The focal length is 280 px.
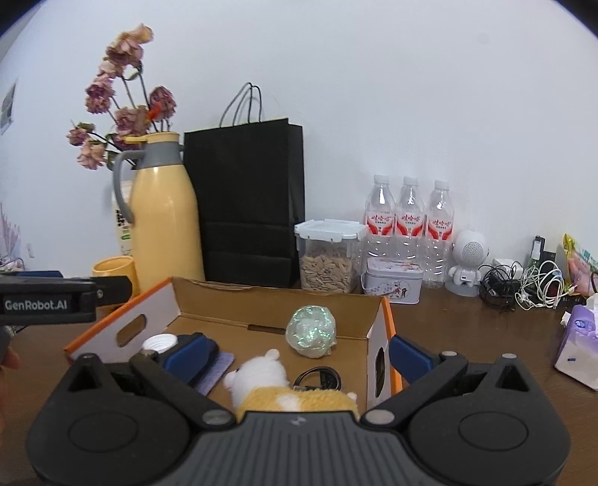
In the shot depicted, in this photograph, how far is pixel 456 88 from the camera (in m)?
0.439

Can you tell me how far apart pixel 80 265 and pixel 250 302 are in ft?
3.263

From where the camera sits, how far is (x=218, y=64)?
53.9cm

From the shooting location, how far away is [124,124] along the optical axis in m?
0.419

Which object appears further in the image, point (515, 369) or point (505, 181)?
point (505, 181)

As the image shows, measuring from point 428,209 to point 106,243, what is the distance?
1000mm

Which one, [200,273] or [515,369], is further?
[200,273]

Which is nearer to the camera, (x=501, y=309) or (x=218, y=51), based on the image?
(x=501, y=309)

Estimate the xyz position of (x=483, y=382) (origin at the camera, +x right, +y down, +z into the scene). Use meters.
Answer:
(0.055, 0.034, 0.065)

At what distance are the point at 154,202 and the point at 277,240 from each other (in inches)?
9.50

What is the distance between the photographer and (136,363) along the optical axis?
3.02 inches

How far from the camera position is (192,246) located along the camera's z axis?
489 mm

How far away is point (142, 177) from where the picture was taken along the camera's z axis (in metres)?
0.413

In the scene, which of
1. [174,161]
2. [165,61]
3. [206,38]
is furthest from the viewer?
[165,61]

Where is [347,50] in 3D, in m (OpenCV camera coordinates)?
(0.105, -0.485, 0.468)

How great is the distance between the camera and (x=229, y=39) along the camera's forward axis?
507 mm

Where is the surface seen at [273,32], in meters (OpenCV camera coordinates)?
(-0.063, -0.565, 0.482)

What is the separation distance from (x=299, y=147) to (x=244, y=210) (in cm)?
16.6

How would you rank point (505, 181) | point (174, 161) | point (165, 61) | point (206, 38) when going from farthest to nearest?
point (165, 61) → point (206, 38) → point (505, 181) → point (174, 161)

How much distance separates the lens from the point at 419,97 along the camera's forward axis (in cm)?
47.2

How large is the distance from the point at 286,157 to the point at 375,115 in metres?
0.227

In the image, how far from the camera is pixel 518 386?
0.062m

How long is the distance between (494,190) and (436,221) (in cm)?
18.0
